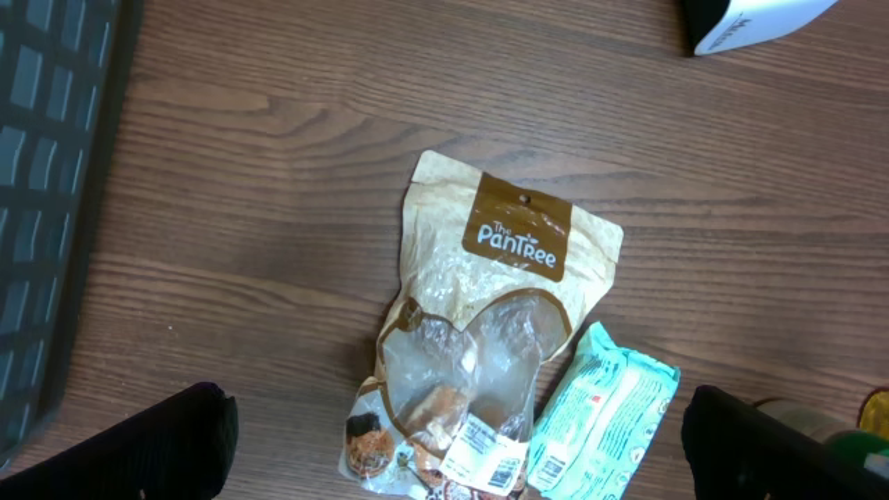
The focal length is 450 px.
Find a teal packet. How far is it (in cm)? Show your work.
Location: (597, 424)
Edges: (552, 399), (646, 449)
Apparent size = sqrt((646 - 552)^2 + (449 - 399)^2) = 106 px
True size ≈ 7.4 cm
Depth = focal length * true size / apparent size = 450 * 7.4 / 106 = 31.4 cm
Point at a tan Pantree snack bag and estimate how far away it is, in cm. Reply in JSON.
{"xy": [510, 254], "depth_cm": 28.5}
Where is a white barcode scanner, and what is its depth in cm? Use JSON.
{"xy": [729, 22], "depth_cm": 28.7}
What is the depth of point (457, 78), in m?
0.315
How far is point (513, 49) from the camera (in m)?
0.318
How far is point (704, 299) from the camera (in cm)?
33.4
